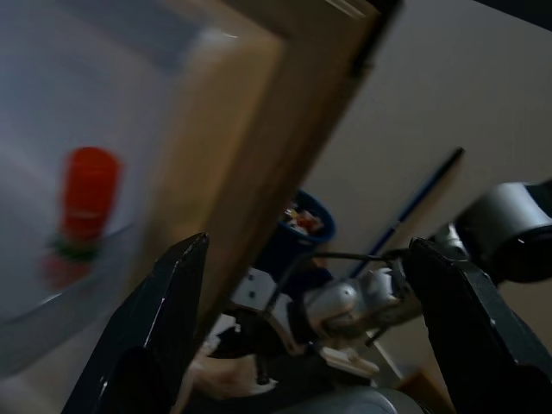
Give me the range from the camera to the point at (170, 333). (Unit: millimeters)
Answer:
78
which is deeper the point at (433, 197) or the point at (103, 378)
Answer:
point at (433, 197)
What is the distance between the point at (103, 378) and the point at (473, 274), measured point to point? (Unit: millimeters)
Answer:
82
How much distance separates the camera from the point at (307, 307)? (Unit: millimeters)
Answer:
380
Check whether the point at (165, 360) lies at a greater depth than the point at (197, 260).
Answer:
no
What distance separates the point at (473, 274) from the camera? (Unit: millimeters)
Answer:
84
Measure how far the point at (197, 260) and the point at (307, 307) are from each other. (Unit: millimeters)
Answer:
300
